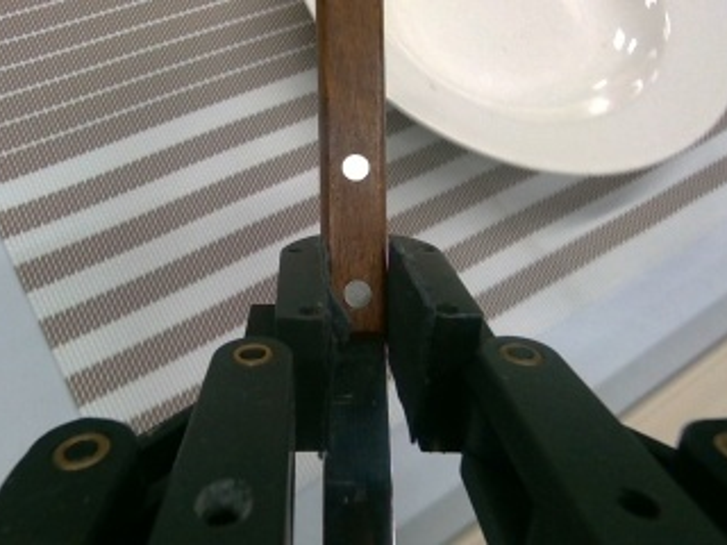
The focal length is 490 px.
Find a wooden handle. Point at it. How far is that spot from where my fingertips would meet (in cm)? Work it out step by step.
Where the fingertips would meet: at (351, 300), depth ≈ 11.2 cm
Wooden handle: at (344, 212), depth ≈ 10.0 cm
Ahead = object depth - fingertip depth = 10.0 - 11.2 = -1.2 cm
Right of the fingertips ≈ -0.3 cm
Down from the fingertips ≈ -1.9 cm
Total distance = √(ahead² + right² + down²) = √((-1.2)² + (-0.3)² + (-1.9)²) = 2.3 cm
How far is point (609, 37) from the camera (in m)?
0.242
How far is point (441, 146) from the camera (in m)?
0.221
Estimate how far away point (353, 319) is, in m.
0.100
